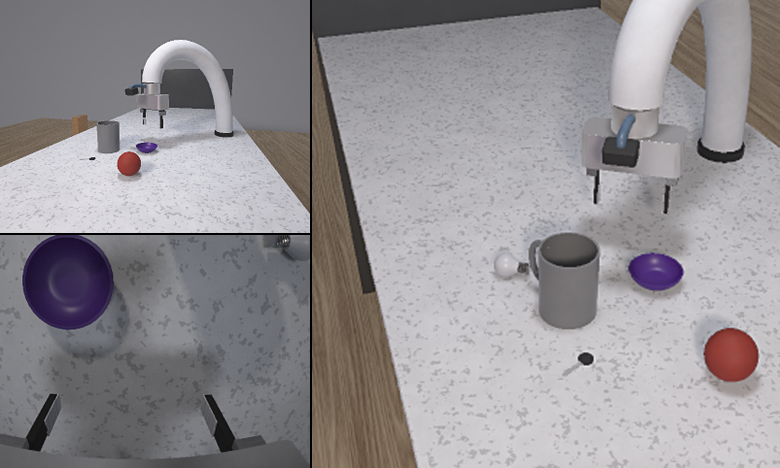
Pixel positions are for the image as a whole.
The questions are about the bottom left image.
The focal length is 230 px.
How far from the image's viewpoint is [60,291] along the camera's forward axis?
192 millimetres

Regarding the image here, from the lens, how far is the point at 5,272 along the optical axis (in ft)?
0.603

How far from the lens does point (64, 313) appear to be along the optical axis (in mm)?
194

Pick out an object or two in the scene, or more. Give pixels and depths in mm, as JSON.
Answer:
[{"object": "bowl", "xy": [67, 281], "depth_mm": 189}, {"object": "bulb", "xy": [295, 241], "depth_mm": 166}]

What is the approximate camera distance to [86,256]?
7.08 inches

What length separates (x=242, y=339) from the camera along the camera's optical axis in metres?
0.228

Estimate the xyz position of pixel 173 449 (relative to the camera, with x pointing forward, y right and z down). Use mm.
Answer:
(282, 25, 127)

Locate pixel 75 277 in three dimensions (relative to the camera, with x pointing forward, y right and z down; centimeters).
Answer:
(18.9, -7.1, -6.4)

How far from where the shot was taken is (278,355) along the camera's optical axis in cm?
24.0

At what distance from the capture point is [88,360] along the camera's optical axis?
0.739 feet

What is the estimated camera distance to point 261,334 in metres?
0.228
